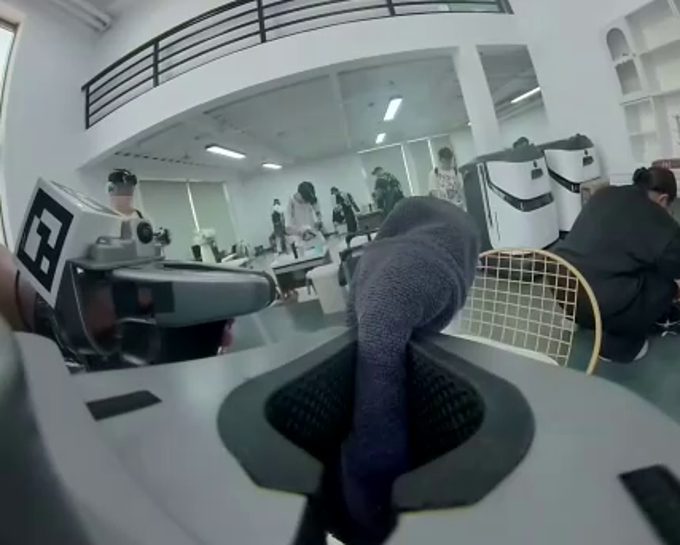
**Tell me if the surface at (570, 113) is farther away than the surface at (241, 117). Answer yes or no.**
No

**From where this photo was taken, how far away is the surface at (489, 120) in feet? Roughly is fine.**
Approx. 6 ft

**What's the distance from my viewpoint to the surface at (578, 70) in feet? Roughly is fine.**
Approx. 3 ft

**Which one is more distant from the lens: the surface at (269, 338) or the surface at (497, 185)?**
The surface at (269, 338)

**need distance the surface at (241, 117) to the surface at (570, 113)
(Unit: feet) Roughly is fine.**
Approx. 14 ft

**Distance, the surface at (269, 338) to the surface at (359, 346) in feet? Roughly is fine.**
Approx. 7 ft

